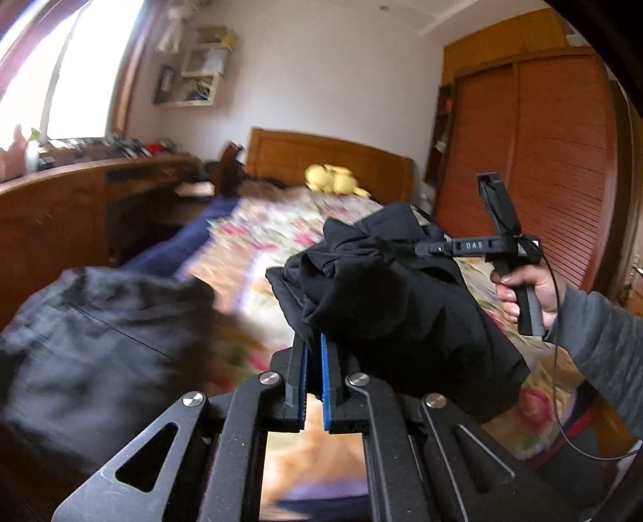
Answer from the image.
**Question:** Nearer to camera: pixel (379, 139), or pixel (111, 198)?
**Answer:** Pixel (111, 198).

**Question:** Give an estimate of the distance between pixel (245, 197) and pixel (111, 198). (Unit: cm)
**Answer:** Around 75 cm.

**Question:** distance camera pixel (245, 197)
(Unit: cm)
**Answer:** Around 134 cm.

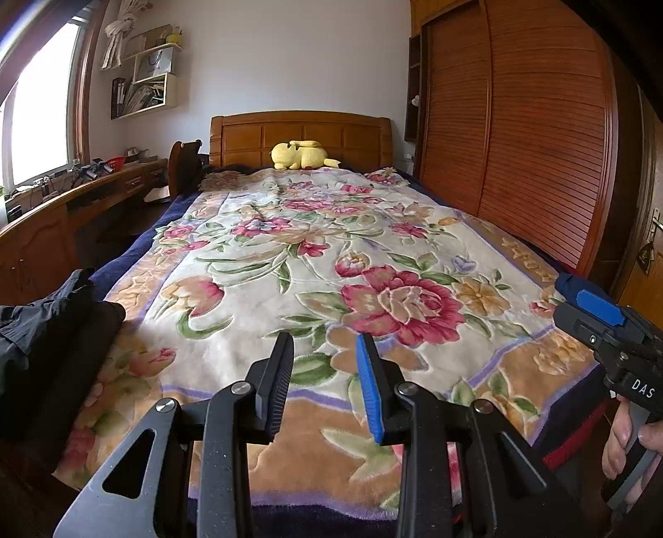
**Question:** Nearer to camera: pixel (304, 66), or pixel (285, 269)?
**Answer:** Pixel (285, 269).

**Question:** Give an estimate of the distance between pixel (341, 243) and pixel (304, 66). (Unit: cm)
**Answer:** Around 167 cm.

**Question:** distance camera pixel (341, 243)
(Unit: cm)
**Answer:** Around 72 cm.

